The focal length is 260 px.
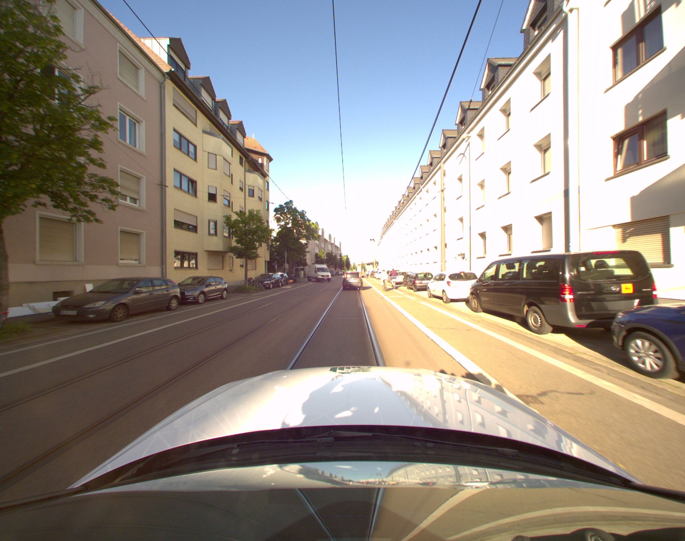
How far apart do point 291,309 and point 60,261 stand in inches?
382

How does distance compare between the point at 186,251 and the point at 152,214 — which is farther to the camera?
the point at 186,251

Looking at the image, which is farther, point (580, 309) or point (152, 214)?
point (152, 214)

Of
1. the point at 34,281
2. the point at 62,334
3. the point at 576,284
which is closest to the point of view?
the point at 576,284

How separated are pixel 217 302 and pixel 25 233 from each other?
759 cm

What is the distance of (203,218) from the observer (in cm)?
2030

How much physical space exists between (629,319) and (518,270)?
2989 mm

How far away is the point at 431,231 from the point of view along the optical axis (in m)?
25.7

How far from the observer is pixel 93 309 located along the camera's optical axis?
8.06 metres

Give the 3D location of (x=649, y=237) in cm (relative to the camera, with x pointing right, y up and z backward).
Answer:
(832, 86, -705)

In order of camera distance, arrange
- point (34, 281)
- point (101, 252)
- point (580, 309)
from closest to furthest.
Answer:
1. point (580, 309)
2. point (34, 281)
3. point (101, 252)

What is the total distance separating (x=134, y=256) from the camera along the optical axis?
1415cm

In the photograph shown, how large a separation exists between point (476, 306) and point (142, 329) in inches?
420

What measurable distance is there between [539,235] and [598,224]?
2.72 meters

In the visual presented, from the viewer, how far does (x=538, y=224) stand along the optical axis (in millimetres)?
11145

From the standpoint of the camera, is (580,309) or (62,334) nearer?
(580,309)

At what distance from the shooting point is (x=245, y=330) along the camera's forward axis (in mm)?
6786

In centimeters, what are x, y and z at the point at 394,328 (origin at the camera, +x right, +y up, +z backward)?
(124, -155, -674)

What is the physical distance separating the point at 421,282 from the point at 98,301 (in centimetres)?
1632

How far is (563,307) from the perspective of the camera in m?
5.23

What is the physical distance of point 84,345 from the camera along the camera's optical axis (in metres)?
5.64

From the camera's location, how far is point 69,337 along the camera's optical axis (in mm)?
6700

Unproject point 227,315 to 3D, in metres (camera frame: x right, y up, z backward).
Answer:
(-4.33, -1.66, -9.26)
